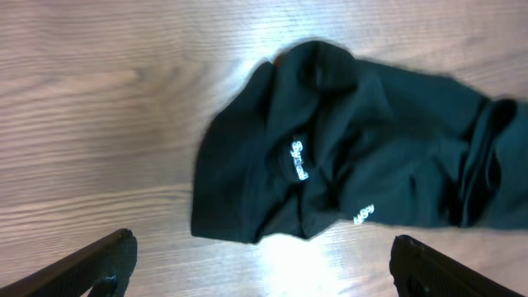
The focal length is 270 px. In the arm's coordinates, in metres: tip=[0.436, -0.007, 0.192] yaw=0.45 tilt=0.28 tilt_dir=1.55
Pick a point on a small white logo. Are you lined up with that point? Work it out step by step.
Small white logo: at (295, 144)
Spot straight below the gripper: (241, 146)
Error right in the picture: about 0.051 m
Error up in the picture: about 0.004 m
Picture right, in the arm's axes = (cos(yaw), sin(yaw)) = (cos(0.45), sin(0.45)) = (0.900, 0.435)
Picture up, in the arm's axes = (-sin(yaw), cos(yaw)) = (-0.435, 0.900)
Move = error right * picture right + error up * picture up = 0.051 * (0.900, 0.435) + 0.004 * (-0.435, 0.900) = (0.044, 0.026) m
Target = tip + move = (0.436, -0.007) + (0.044, 0.026) = (0.480, 0.019) m
Distance to move = sqrt(0.044^2 + 0.026^2) = 0.051 m
Lined up (within 0.02 m)? 0.051 >= 0.02, so no
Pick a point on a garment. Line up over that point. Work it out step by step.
Garment: at (352, 139)
Spot straight below the gripper: (241, 146)
Error right in the picture: about 0.106 m
Error up in the picture: about 0.009 m
Picture right, in the arm's axes = (cos(yaw), sin(yaw)) = (cos(0.45), sin(0.45)) = (0.900, 0.435)
Picture up, in the arm's axes = (-sin(yaw), cos(yaw)) = (-0.435, 0.900)
Move = error right * picture right + error up * picture up = 0.106 * (0.900, 0.435) + 0.009 * (-0.435, 0.900) = (0.091, 0.054) m
Target = tip + move = (0.436, -0.007) + (0.091, 0.054) = (0.527, 0.047) m
Distance to move = sqrt(0.091^2 + 0.054^2) = 0.106 m
Lined up to begin with (within 0.02 m)? 0.106 >= 0.02, so no
